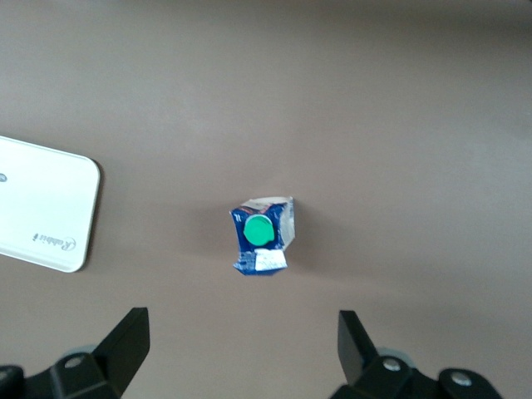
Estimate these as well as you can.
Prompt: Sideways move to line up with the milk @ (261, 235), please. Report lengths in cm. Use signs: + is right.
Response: +0.5

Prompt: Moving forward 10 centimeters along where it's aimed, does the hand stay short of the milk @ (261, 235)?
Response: yes

